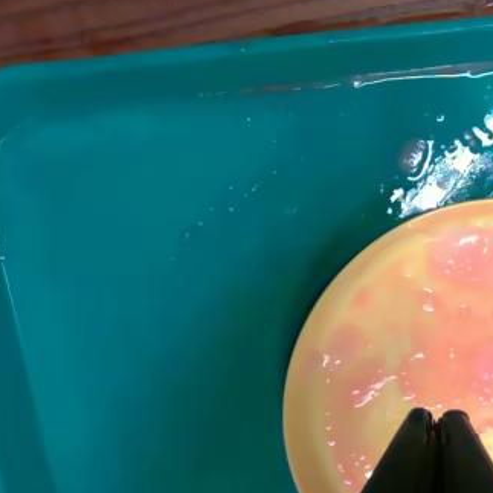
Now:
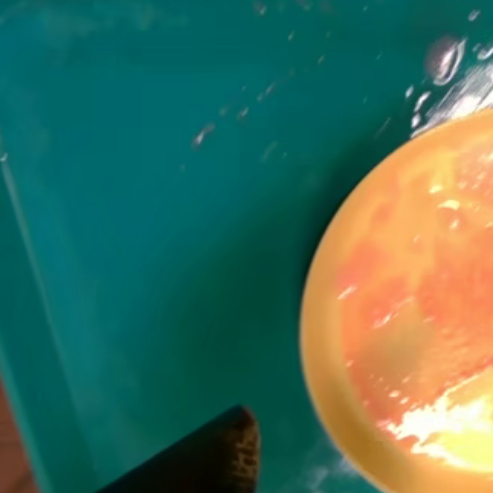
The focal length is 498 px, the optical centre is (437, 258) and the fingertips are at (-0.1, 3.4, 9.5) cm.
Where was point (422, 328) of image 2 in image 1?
[401, 406]
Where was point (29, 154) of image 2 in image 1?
[26, 253]
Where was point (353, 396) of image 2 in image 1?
[335, 476]
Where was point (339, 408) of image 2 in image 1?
[322, 489]
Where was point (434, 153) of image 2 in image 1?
[408, 241]
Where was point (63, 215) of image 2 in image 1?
[56, 308]
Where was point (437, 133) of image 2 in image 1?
[410, 224]
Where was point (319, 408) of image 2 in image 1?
[301, 490]
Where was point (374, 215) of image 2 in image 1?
[354, 300]
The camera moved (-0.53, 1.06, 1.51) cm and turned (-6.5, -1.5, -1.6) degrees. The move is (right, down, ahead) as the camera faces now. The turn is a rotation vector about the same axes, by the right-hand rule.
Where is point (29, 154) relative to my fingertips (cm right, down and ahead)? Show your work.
Same point in image 1: (26, 253)
Lens distortion: small
With the camera's turn undone = (26, 253) rotated by (6.5, 1.5, 1.6) degrees = (45, 186)
Disparity in y = 186 - 154 = 32 px
Pixels from centre = 186 - 258 = -72 px
Depth = (focal length * move down - pixels from centre * move ahead) / disparity = (498 * 1.06 - (-72) * 1.51) / 32 = (527.88 - (-108.72)) / 32 = 636.6 / 32 = 19.9 cm
Right of the camera ~ -16.5 cm
Down from the camera ~ -4.2 cm
Offset = (right, down, depth) - fingertips = (-16.5, -4.2, 19.9) - (-0.1, 3.4, 9.5) = (-16.4, -7.6, 10.4) cm
Is that point where the fingertips would close? no
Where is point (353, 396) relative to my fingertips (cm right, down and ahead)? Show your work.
Same point in image 1: (335, 476)
Lens distortion: small, but the parallax is too slight for a reliable depth
Depth ~ 22.3 cm
Right of the camera = (x - centre x) * depth / focal length = (353 - 437) * 22.3 / 498 = -3.8 cm
Down from the camera = (y - centre y) * depth / focal length = (396 - 258) * 22.3 / 498 = 6.2 cm
Offset = (right, down, depth) - fingertips = (-3.8, 6.2, 22.3) - (-0.1, 3.4, 9.5) = (-3.7, 2.8, 12.8) cm
Is that point where the fingertips would close? no
